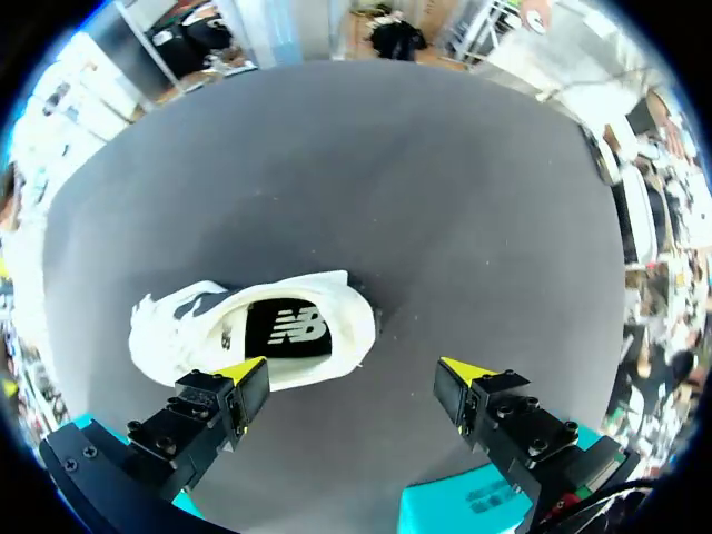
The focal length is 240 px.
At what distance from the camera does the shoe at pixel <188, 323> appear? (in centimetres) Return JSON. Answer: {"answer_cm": 15.1}
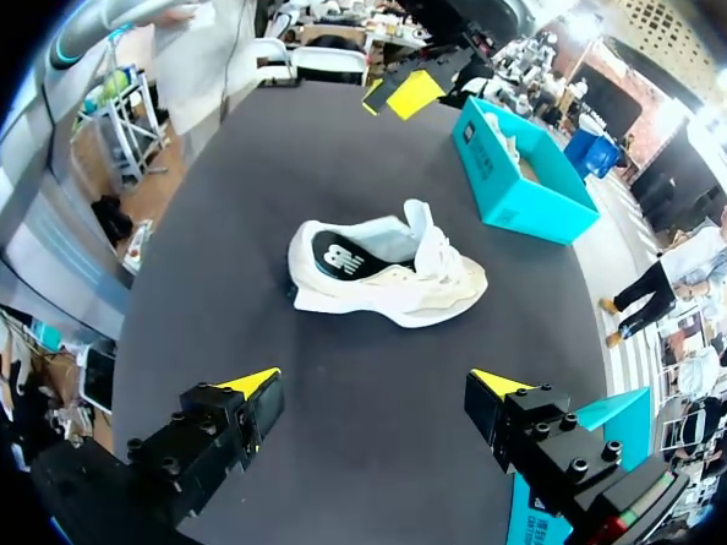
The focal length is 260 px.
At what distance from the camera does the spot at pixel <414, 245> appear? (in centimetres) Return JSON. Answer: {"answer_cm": 32.7}
